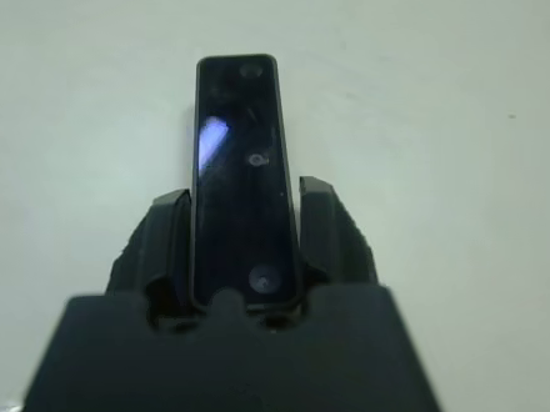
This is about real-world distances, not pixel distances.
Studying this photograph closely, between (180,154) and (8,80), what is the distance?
0.079 meters

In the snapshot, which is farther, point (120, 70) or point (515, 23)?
point (515, 23)

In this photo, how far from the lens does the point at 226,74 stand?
0.119 meters

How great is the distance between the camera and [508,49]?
183 millimetres

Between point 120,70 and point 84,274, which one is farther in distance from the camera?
point 120,70

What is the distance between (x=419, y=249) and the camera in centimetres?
12.4

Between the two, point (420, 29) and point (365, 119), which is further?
point (420, 29)

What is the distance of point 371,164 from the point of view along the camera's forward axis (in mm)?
139

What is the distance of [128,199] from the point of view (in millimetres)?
120

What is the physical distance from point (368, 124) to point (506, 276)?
7.0 centimetres

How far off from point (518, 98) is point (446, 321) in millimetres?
109

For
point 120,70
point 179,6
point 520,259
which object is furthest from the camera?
point 179,6

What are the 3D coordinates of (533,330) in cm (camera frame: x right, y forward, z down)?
(7.5, 11.5, 3.6)

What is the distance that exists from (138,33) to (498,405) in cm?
18.6

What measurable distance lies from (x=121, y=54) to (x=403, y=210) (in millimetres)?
129

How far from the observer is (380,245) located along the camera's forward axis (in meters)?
0.123

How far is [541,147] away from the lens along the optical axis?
153mm

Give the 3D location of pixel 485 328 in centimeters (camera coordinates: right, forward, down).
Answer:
(6.1, 11.4, 3.6)

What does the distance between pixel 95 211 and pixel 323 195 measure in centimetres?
7.3

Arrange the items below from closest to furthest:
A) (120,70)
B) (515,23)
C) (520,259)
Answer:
(520,259) → (120,70) → (515,23)

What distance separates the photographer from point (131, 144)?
13.1 centimetres

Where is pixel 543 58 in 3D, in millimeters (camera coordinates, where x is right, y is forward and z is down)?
(124, 183, -69)

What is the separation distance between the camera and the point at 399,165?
0.461 ft
